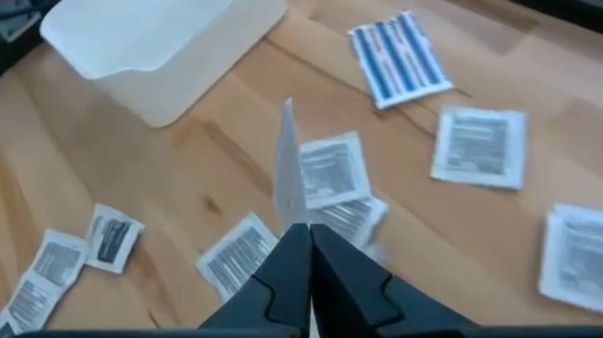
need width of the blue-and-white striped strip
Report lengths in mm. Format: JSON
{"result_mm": 53}

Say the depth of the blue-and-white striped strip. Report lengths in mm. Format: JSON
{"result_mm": 312}

